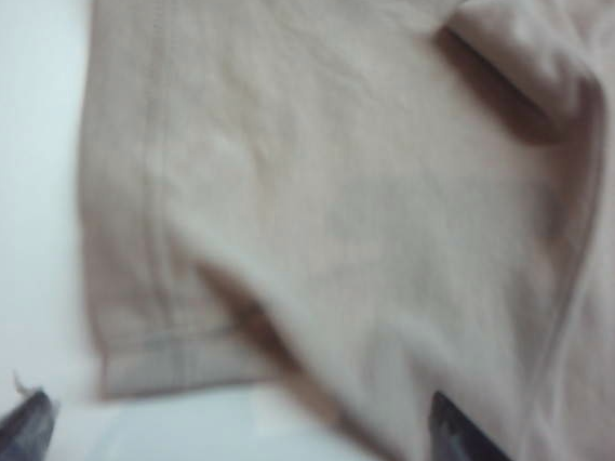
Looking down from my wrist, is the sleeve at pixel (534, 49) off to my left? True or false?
false

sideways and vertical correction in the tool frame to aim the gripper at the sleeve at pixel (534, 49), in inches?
right: 4.6 inches, up: 1.5 inches

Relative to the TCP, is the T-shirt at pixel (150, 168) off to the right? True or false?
false

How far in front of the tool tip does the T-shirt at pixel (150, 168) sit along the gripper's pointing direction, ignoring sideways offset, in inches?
approximately 3.4 inches

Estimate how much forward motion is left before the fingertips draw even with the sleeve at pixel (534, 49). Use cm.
approximately 16.1 centimetres

